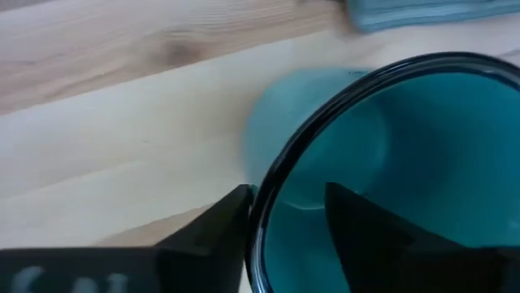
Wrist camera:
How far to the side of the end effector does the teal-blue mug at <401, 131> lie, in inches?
2.8 inches to the right
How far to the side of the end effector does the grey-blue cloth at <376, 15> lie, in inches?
2.1 inches to the right
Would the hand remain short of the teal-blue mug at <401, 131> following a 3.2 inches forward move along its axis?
no
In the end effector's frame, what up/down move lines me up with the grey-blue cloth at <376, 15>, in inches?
3.0 inches up
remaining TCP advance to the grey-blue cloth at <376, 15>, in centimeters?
7.0 centimeters
